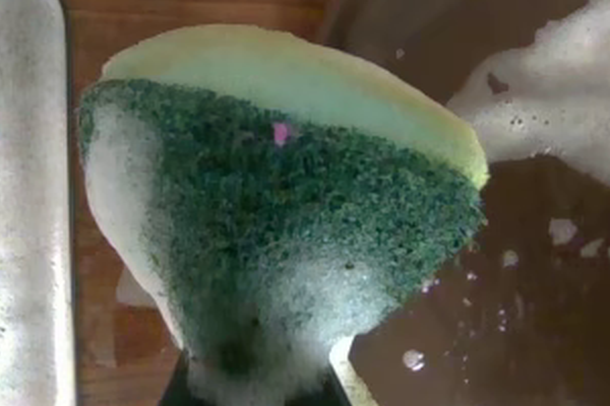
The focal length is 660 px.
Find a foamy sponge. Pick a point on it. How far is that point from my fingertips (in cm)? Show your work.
Where the fingertips would meet: at (253, 350), depth ≈ 9.5 cm
Foamy sponge: at (287, 175), depth ≈ 7.4 cm
Forward = object depth - fingertip depth = 7.4 - 9.5 = -2.1 cm
Right of the fingertips ≈ 0.4 cm
Down from the fingertips ≈ -2.7 cm
Straight-line distance = √(forward² + right² + down²) = √((-2.1)² + 0.4² + (-2.7)²) = 3.4 cm
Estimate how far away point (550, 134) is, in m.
0.25
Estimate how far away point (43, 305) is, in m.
0.24
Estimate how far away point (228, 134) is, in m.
0.07
